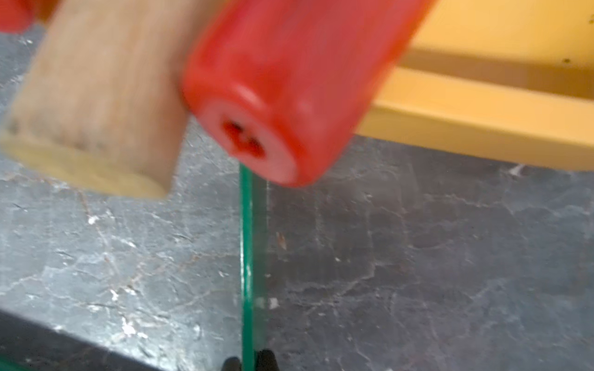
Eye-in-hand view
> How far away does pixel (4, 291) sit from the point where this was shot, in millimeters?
It's roughly 119 mm from the lens.
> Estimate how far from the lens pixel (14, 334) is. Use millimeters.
Roughly 117 mm from the viewpoint.
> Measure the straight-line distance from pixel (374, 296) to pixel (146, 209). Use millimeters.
About 104 mm, straight-line.
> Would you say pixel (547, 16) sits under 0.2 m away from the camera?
Yep
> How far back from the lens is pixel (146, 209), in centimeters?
It's about 13.0 cm away.
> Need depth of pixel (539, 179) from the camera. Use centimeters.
Its depth is about 14.7 cm.
